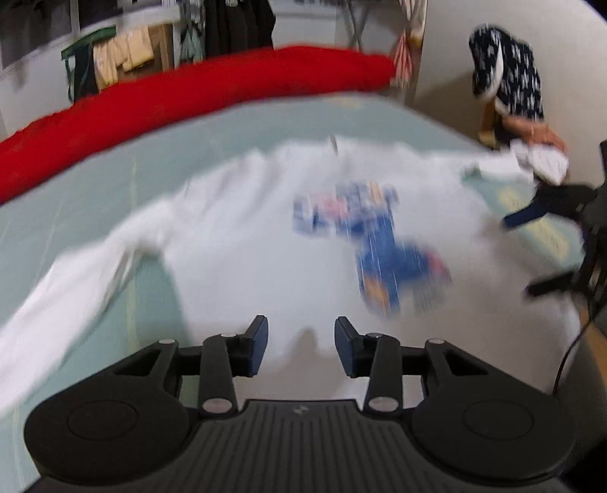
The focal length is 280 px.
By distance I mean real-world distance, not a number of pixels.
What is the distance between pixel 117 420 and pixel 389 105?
2.788ft

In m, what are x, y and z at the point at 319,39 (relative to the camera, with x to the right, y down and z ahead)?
(0.176, -1.960, 2.013)

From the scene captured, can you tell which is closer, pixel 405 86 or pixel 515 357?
pixel 515 357

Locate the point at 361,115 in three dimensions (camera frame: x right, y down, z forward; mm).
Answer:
(143, -324, 590)

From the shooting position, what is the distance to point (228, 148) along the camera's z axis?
42.8 cm

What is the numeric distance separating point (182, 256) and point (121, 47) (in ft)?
5.373

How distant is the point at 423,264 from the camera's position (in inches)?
9.58

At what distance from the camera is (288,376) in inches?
6.91

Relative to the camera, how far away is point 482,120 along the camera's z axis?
959 millimetres

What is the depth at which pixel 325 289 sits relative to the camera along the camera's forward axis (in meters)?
0.222

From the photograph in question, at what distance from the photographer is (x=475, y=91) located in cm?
86.7

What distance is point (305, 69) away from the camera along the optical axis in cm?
67.6

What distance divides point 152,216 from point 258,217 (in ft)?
0.385

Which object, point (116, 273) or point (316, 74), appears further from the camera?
point (316, 74)

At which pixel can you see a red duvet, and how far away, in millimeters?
[190, 102], 554 millimeters

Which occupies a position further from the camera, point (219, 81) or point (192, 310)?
point (219, 81)

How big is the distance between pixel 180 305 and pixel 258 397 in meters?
0.099

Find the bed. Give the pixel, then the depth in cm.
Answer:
[76, 212], 31.2 cm

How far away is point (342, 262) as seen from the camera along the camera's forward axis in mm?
242

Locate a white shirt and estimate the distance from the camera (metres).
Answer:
(247, 247), 0.253 metres
